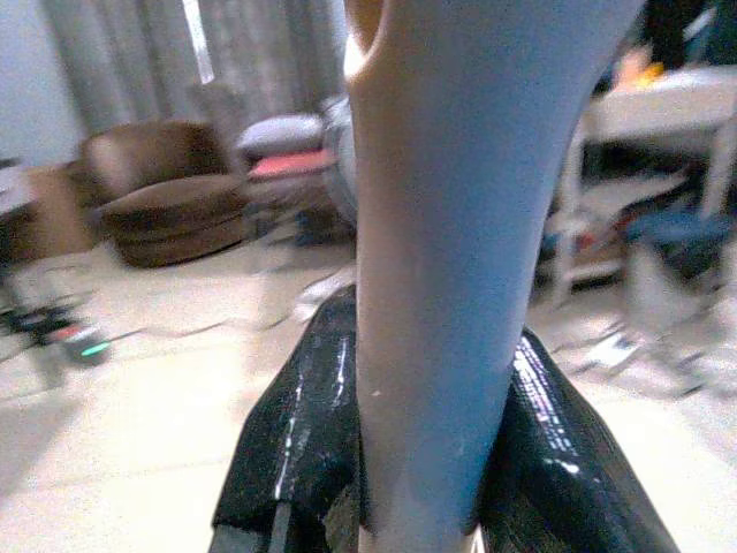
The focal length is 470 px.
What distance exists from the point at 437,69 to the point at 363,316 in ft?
0.099

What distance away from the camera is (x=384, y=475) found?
6.4 cm

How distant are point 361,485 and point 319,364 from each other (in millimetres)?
18

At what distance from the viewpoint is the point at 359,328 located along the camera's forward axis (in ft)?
0.202

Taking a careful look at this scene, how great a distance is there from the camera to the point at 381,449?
0.063 metres

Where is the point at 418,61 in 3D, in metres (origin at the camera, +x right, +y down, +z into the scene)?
(0.005, -0.025, 0.053)

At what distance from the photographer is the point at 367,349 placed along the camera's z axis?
6.0cm

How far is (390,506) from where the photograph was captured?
0.215 ft

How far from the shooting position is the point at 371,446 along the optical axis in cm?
6.4

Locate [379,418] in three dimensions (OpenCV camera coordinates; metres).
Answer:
(0.001, 0.018, 0.061)

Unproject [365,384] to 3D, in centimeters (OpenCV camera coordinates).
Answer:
(-0.1, 1.4, 6.1)

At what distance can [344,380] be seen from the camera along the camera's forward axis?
0.206 feet

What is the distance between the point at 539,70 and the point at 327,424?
48mm

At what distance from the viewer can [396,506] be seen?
0.065m

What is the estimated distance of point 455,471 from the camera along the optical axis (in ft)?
0.202

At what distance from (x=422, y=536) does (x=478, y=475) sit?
0.012 metres

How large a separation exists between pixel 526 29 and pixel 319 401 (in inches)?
1.93
